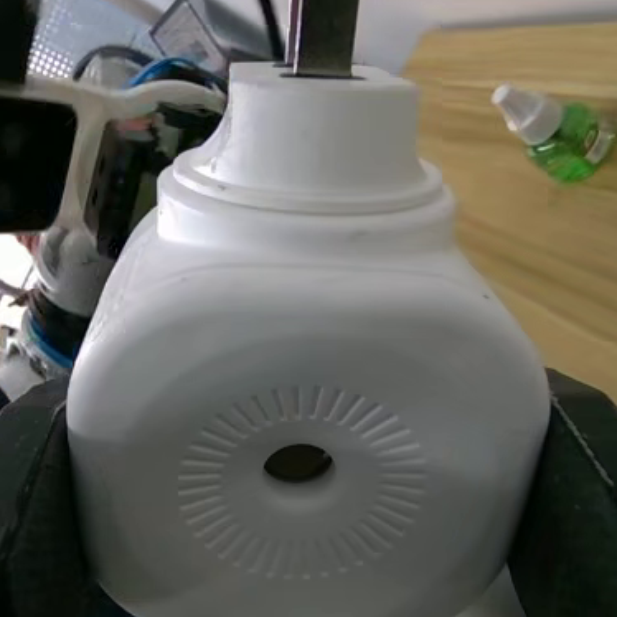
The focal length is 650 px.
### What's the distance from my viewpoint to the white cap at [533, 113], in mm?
392 millimeters

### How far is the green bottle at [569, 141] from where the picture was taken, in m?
0.402 meters

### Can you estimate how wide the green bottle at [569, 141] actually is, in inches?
1.5 inches

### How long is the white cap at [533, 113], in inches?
1.8 inches

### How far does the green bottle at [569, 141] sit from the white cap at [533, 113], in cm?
3.2 centimeters

